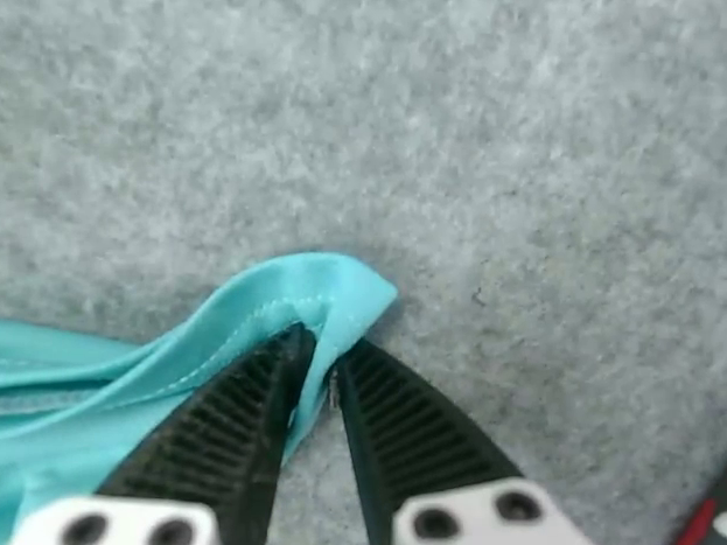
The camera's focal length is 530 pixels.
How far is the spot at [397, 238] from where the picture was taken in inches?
The distance between the lens and the spot at [397, 238] is 4.5 inches.
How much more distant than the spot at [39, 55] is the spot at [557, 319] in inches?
Along the optical axis, the spot at [557, 319] is offset behind the spot at [39, 55] by 0.9 inches.
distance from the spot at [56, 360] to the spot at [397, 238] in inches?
The distance from the spot at [56, 360] to the spot at [397, 238] is 3.0 inches.
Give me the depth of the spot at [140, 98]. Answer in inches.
Relative to the camera, the spot at [140, 98] sits at a depth of 4.1 inches.
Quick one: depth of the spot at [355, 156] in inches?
The camera is separated from the spot at [355, 156] by 4.3 inches.
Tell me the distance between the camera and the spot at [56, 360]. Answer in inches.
The distance from the camera to the spot at [56, 360] is 4.4 inches.
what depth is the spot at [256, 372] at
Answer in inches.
In camera coordinates, the spot at [256, 372] has a depth of 4.2 inches.
